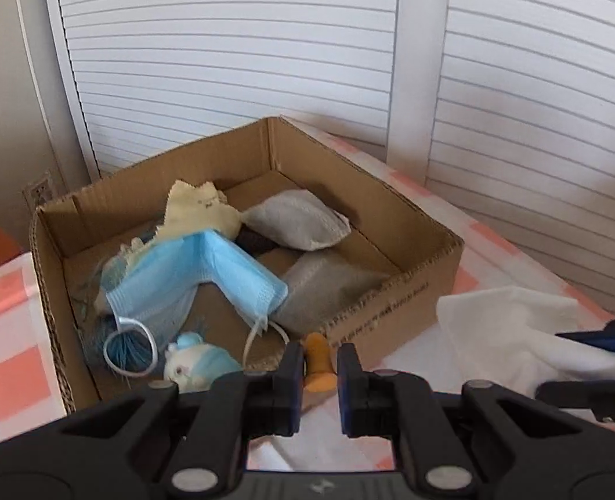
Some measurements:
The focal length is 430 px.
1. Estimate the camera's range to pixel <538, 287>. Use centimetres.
33.3
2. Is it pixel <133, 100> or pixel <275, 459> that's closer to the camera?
pixel <275, 459>
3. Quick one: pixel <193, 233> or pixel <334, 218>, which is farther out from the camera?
pixel <334, 218>
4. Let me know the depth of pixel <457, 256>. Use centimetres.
26.9
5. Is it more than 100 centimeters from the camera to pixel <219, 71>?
nope
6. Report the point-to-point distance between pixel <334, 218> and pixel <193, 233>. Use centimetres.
11.2
